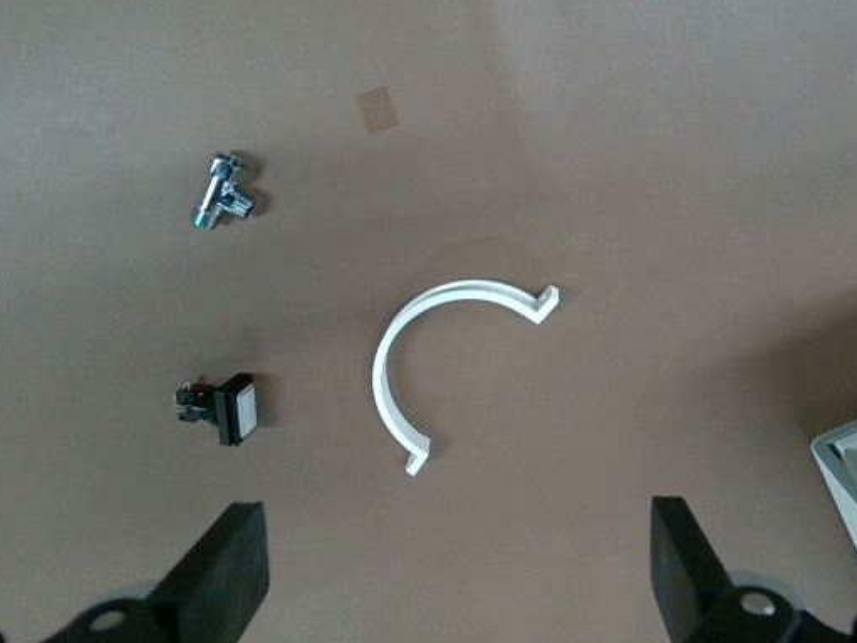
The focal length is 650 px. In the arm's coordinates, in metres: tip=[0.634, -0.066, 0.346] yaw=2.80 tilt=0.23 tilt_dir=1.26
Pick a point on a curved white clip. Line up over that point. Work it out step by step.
Curved white clip: pixel (500, 292)
Spot straight below the gripper: (485, 205)
Gap right in the image ≈ 0.010 m
Gap up in the image ≈ -0.067 m
Image right, in the arm's axes = (cos(yaw), sin(yaw)) = (cos(2.80), sin(2.80)) = (-0.942, 0.335)
Image up, in the arm's axes = (-sin(yaw), cos(yaw)) = (-0.335, -0.942)
Move = gap right · image right + gap up · image up = 0.010 · (-0.942, 0.335) + (-0.067) · (-0.335, -0.942) = (0.013, 0.066) m
New position = tip + move = (0.634, -0.066) + (0.013, 0.066) = (0.647, 0.000) m
Distance to move = √(0.013² + 0.066²) = 0.067 m
Lined up before moving (within 0.02 m)? 0.067 ≥ 0.02, so no
